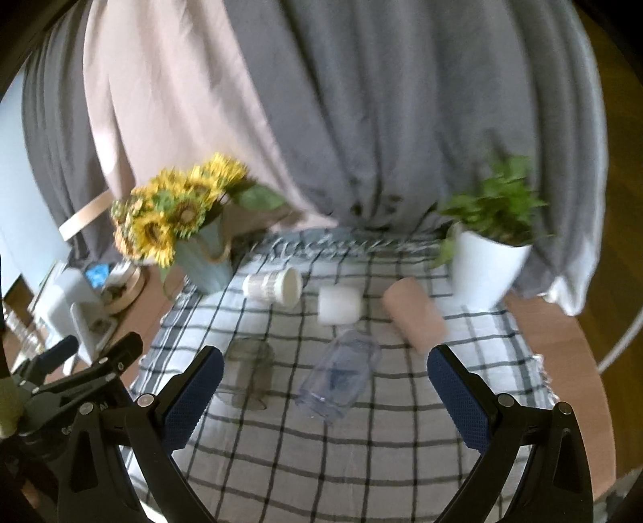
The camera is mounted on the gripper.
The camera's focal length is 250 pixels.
(1) Range to the pink cup located at (x=414, y=315)?
[A] 9.7 centimeters [B] 35.1 centimeters [C] 18.5 centimeters [D] 66.7 centimeters
Solution: [B]
(2) Which is nearer to the camera, would you say: the patterned paper cup located at (x=273, y=287) or the green plant located at (x=494, y=213)?
[A] the green plant [B] the patterned paper cup
Solution: [A]
(3) Work out whether pixel (x=295, y=472) or the teal vase located at (x=206, y=256) is the more distant one.
[A] the teal vase located at (x=206, y=256) [B] pixel (x=295, y=472)
Solution: [A]
(4) At what distance from the camera does the white cup located at (x=339, y=304) appear?
[A] 59.4 centimeters [B] 39.0 centimeters
Solution: [B]
(5) In this picture, how far from the camera is pixel (x=340, y=226)?
[A] 26.9 centimeters [B] 58.8 centimeters [C] 12.3 centimeters
Solution: [B]
